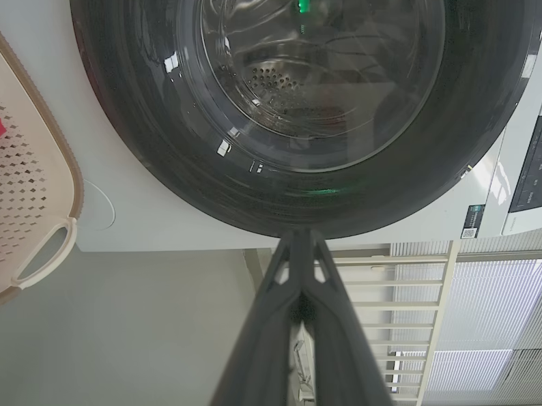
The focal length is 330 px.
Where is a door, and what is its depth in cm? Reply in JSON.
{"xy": [478, 117], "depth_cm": 36.4}
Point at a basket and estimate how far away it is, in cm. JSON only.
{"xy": [35, 144], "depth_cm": 40.9}
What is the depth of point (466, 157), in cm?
38.8
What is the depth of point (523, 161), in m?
0.434
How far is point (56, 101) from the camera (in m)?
0.415
